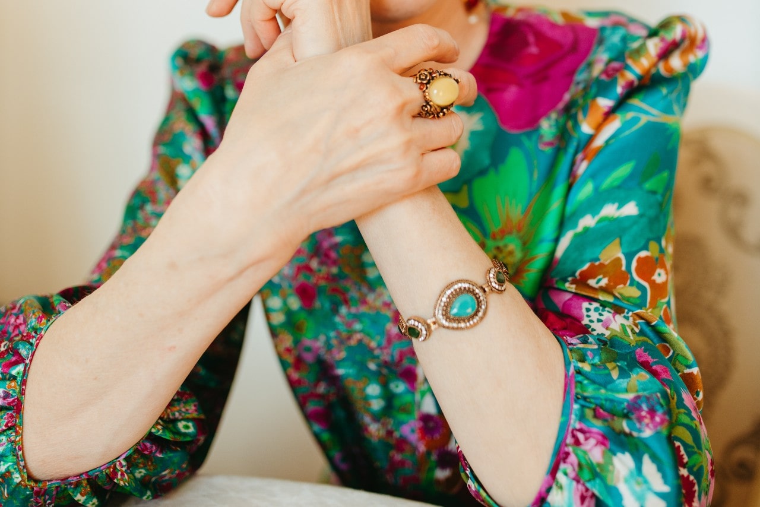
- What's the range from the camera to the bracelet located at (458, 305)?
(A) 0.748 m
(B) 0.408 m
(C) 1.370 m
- B
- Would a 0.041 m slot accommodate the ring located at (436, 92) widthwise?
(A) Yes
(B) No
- A
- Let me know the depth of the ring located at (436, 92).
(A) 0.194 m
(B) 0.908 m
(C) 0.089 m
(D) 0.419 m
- D
